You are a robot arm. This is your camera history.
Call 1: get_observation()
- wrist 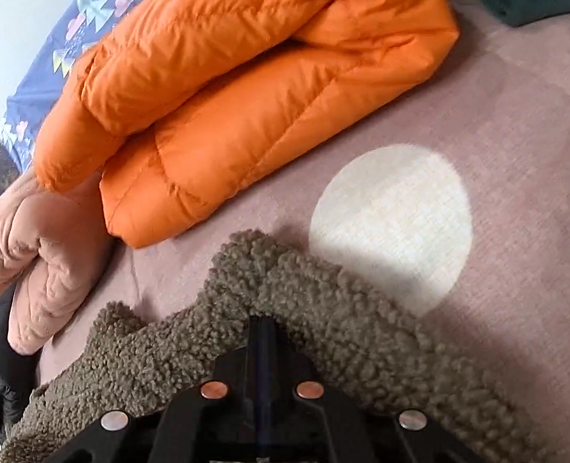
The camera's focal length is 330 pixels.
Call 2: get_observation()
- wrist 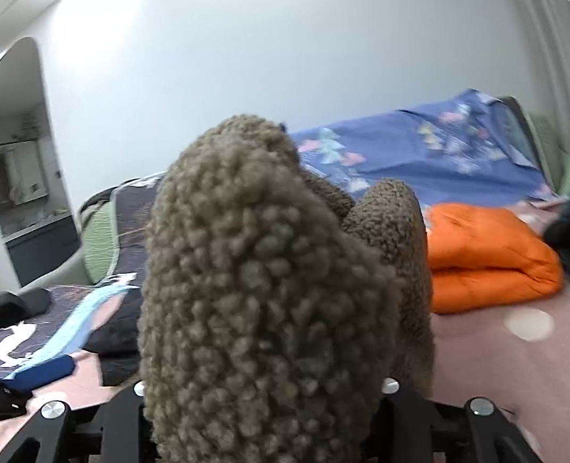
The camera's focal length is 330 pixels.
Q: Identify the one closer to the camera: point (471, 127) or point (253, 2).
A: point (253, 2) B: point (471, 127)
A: B: point (471, 127)
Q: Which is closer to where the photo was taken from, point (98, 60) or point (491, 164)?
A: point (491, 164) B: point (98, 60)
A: A: point (491, 164)
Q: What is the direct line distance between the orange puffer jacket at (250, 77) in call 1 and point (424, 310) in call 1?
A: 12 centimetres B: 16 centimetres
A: A: 12 centimetres
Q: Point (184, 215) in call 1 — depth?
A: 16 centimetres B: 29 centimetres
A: A: 16 centimetres
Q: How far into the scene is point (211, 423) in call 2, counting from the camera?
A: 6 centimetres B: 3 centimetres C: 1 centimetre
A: A: 6 centimetres
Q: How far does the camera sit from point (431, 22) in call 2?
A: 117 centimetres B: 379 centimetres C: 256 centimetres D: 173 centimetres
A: A: 117 centimetres
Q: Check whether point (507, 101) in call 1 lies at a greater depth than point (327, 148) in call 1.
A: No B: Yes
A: A: No
